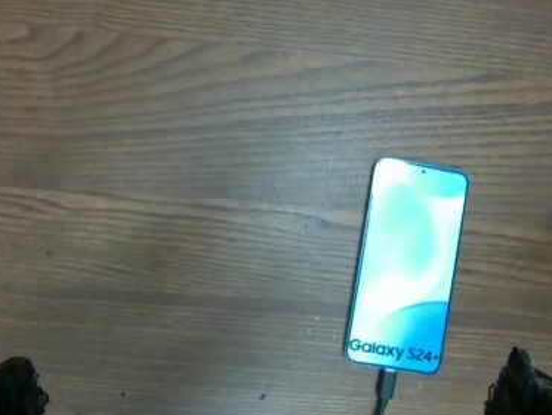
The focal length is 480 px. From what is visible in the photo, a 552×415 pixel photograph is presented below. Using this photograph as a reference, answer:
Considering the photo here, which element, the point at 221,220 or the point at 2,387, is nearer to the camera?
the point at 2,387

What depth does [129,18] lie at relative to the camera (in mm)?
368

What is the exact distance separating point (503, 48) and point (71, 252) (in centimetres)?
37.6

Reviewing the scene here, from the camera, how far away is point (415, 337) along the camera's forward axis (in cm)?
36.6

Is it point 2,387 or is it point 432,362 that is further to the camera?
point 432,362

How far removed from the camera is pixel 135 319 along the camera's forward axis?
35.8cm

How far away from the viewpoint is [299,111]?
0.37 m

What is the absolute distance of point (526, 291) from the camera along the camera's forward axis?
0.38 m

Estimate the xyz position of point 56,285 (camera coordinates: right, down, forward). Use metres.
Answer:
(-0.163, 0.058, 0.355)

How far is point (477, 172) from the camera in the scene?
1.260 feet

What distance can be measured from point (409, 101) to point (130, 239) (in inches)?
9.47

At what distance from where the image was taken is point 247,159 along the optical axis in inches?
14.55

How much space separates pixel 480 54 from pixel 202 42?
222 mm

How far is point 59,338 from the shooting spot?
353 millimetres

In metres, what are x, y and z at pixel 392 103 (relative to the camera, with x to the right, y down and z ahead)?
(0.092, -0.082, 0.381)

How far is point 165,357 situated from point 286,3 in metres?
0.29

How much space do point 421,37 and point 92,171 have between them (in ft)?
0.91

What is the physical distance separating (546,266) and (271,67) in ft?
0.89

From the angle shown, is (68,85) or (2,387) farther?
(68,85)

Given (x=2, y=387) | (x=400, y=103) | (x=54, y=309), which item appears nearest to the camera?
(x=2, y=387)

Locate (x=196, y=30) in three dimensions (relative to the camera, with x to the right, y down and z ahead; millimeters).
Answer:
(-61, -136, 371)

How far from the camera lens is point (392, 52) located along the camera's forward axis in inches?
15.06

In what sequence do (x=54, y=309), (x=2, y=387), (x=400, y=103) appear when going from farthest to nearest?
(x=400, y=103) > (x=54, y=309) > (x=2, y=387)
